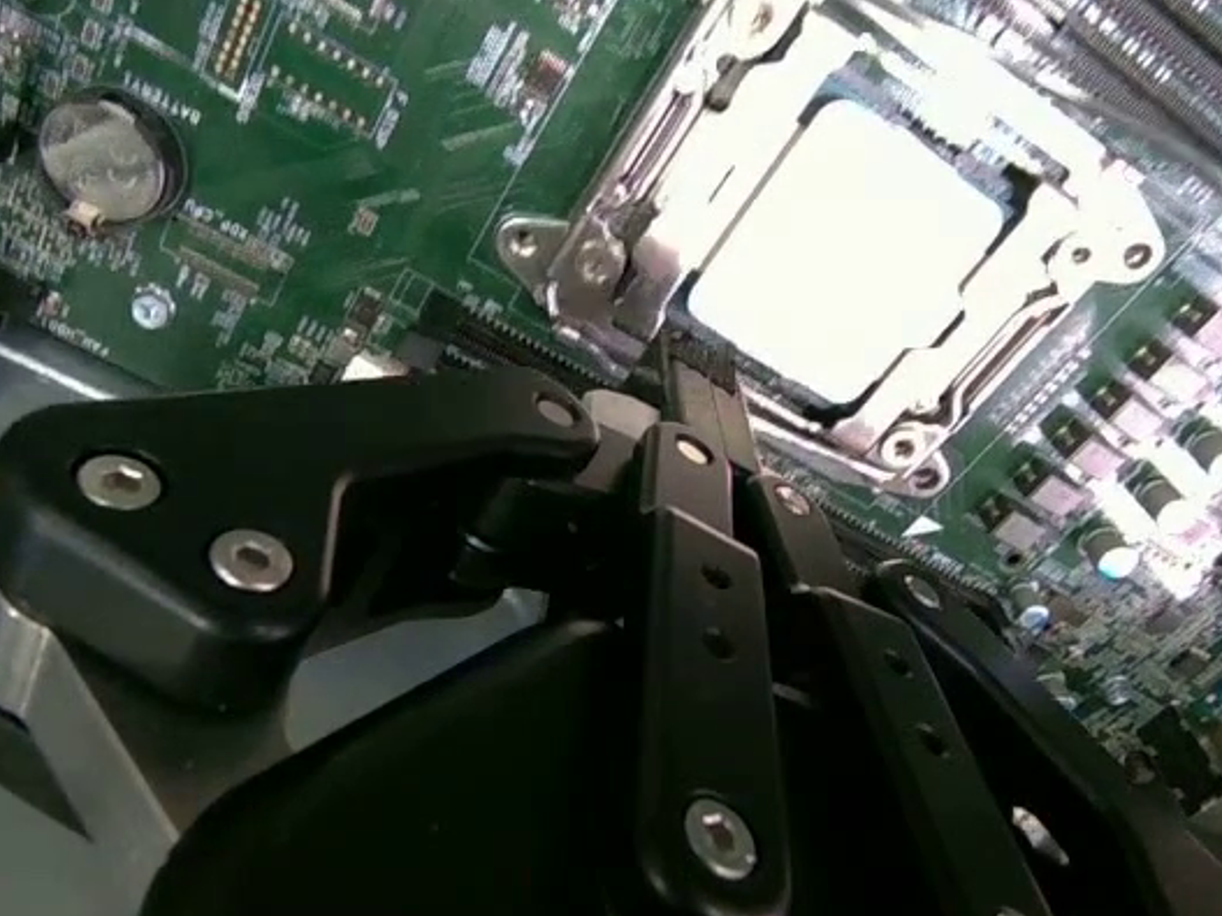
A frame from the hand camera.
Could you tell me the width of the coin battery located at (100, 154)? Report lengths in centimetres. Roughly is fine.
2 centimetres
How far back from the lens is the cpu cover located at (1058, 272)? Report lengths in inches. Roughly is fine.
6 inches
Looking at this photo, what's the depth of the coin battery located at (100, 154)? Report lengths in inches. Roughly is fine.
6 inches
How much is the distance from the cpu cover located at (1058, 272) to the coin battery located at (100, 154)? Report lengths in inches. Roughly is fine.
6 inches
